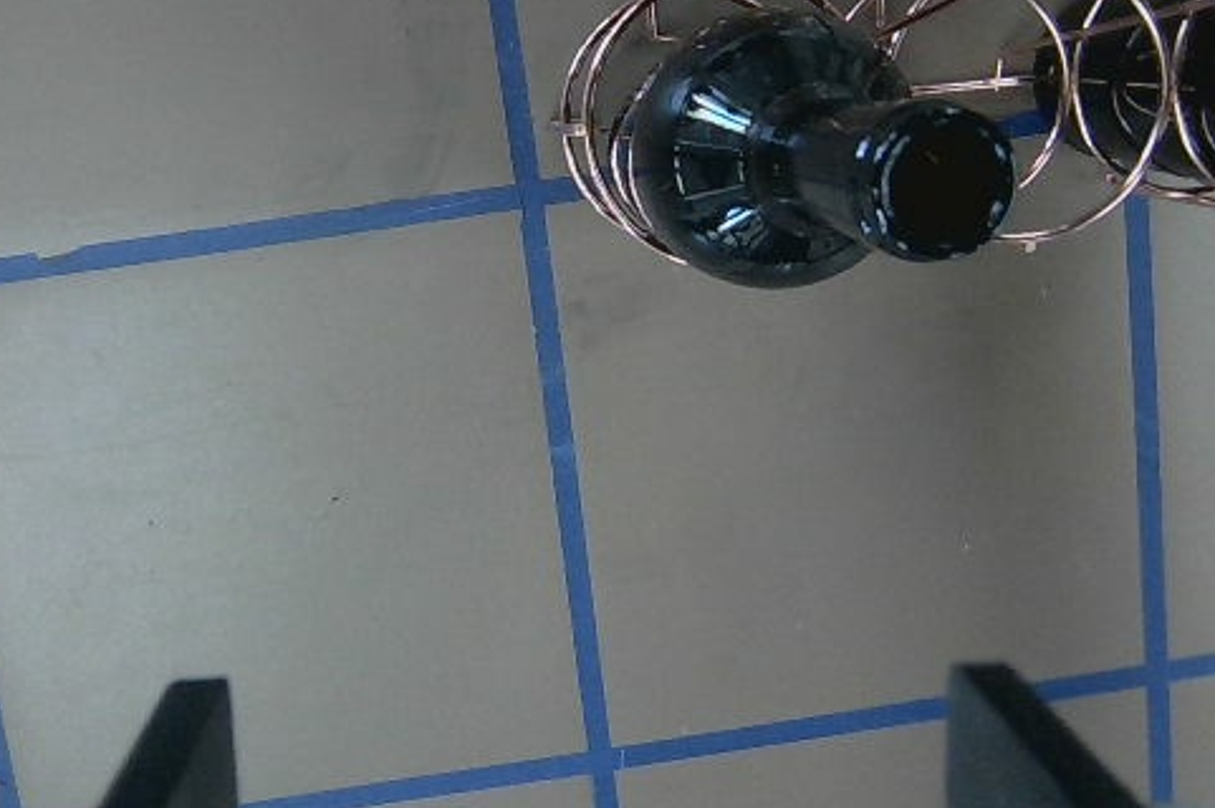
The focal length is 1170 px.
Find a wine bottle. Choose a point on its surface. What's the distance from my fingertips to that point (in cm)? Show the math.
Where the fingertips would meet: at (584, 696), depth ≈ 16.0 cm
Wine bottle: at (784, 152), depth ≈ 25.7 cm
Ahead = object depth − fingertip depth = 25.7 − 16.0 = 9.7 cm
Right of the fingertips ≈ 5.1 cm
Down from the fingertips ≈ -8.3 cm
Total distance = √(ahead² + right² + down²) = √(9.7² + 5.1² + (-8.3)²) = 13.7 cm
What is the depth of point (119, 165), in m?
0.441
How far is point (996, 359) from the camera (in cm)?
46.6
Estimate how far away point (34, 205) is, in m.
0.443
